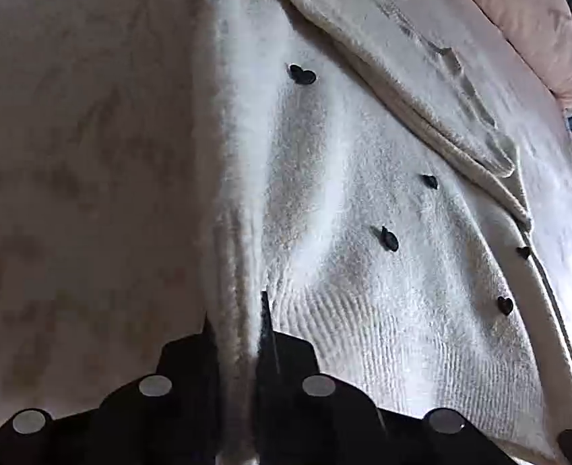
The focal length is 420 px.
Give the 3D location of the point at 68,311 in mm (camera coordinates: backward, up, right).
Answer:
(-162, -36, -93)

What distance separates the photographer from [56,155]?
177mm

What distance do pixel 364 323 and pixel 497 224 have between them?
296mm

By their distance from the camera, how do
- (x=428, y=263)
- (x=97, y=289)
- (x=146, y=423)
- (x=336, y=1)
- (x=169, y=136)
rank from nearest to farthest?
(x=146, y=423) < (x=97, y=289) < (x=169, y=136) < (x=428, y=263) < (x=336, y=1)

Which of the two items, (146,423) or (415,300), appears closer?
(146,423)

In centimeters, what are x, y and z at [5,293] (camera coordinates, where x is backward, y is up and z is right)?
(-14.5, -2.8, -11.6)

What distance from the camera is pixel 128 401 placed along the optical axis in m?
0.07

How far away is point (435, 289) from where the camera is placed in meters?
0.31

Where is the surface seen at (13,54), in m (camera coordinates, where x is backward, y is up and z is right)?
(-0.170, 0.092, -0.141)

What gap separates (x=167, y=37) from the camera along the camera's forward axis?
0.791ft

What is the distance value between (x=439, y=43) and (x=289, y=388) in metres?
0.64

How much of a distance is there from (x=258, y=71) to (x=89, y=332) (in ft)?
0.64

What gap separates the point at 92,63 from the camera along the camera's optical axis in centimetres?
20.1

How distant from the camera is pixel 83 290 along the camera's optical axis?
169mm

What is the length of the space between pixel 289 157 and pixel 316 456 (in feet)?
0.67

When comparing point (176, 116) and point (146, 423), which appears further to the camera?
point (176, 116)

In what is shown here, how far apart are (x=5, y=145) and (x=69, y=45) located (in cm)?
7.4

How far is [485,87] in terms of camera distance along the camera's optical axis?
0.67 m

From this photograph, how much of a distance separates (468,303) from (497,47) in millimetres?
878

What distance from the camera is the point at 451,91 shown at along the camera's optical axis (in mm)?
495

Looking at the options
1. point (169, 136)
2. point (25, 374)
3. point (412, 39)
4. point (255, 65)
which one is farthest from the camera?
point (412, 39)

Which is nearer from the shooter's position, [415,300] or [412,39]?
[415,300]

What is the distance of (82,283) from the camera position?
0.17 metres
